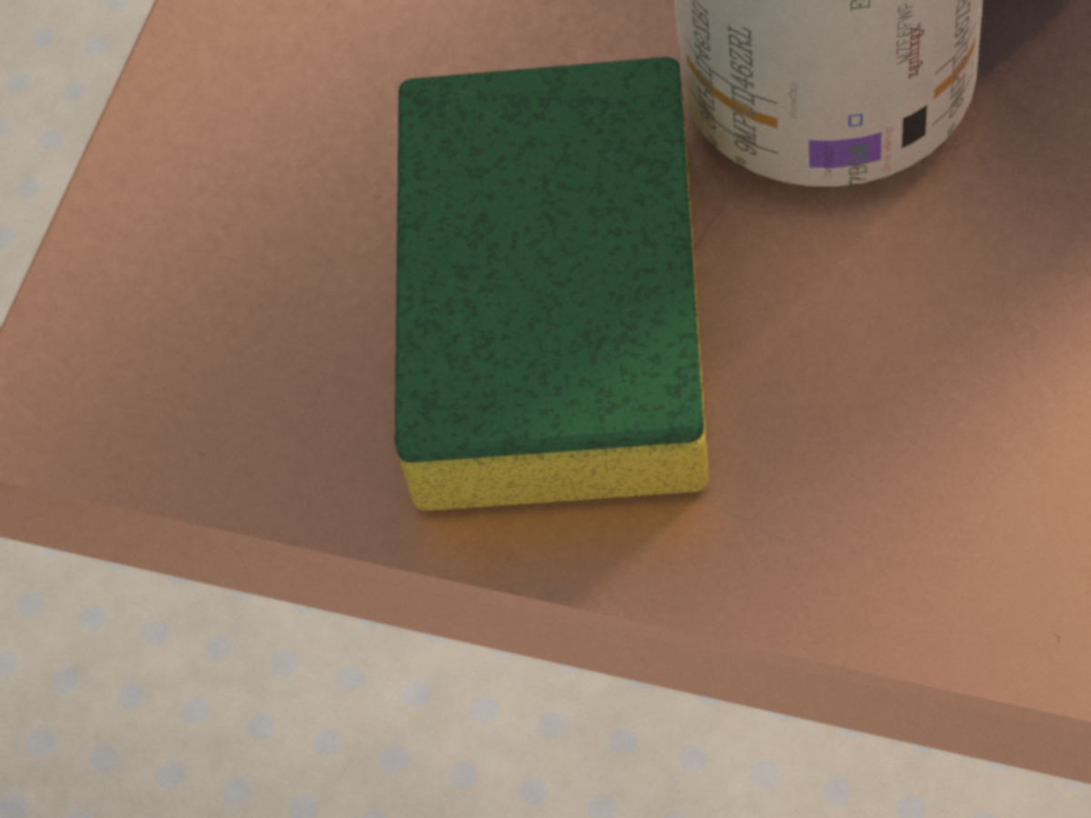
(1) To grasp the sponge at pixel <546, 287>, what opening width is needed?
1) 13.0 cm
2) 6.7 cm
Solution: 2
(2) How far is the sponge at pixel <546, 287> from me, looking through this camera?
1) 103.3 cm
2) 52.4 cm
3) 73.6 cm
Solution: 2
